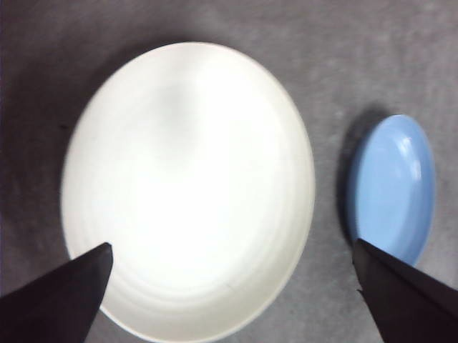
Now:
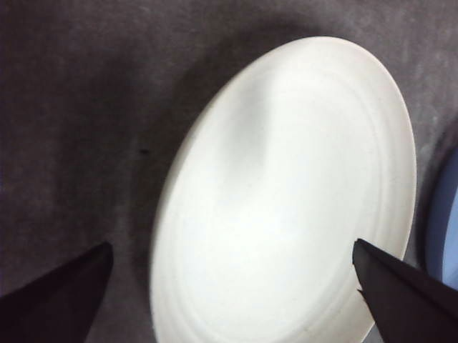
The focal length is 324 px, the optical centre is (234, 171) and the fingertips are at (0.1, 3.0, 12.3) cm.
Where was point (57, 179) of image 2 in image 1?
out of view
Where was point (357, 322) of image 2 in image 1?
[274, 279]
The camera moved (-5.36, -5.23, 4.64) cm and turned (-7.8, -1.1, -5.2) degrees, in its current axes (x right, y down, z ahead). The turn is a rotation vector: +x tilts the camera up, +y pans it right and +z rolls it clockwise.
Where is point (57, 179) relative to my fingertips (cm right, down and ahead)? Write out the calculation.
Match in image 1: out of view, so can't triangulate
Depth ≈ 12.2 cm
Right of the camera = (x - centre x) * depth / focal length = (57 - 234) * 12.2 / 324 = -6.7 cm
Down from the camera = (y - centre y) * depth / focal length = (179 - 171) * 12.2 / 324 = 0.3 cm
From the fingertips = (right, down, depth) - fingertips = (-6.7, 0.3, 12.2) - (0.1, 3.0, 12.3) = (-6.8, -2.7, -0.1) cm
If I closed now, would that point be between the fingertips? no
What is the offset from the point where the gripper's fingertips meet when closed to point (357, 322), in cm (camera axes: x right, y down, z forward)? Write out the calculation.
Match in image 1: (274, 279)
Lens distortion: small
With the camera's turn undone = (274, 279) rotated by (7.8, 1.1, 5.2) degrees = (271, 235)
Parallax in y = 235 - 322 = -87 px
Pixels from centre = 235 - 171 = 64 px
Depth = (focal length * move down - pixels from centre * move ahead) / parallax = (324 * (-5.23) - 64 * 4.64) / (-87) = (-1694.52 - 296.96) / (-87) = -1991.48 / (-87) = 22.9 cm
Right of the camera = (x - centre x) * depth / focal length = (357 - 234) * 22.9 / 324 = 8.7 cm
Down from the camera = (y - centre y) * depth / focal length = (322 - 171) * 22.9 / 324 = 10.7 cm
From the fingertips = (right, down, depth) - fingertips = (8.7, 10.7, 22.9) - (0.1, 3.0, 12.3) = (8.6, 7.7, 10.6) cm
If I closed now, would that point be between the fingertips? no
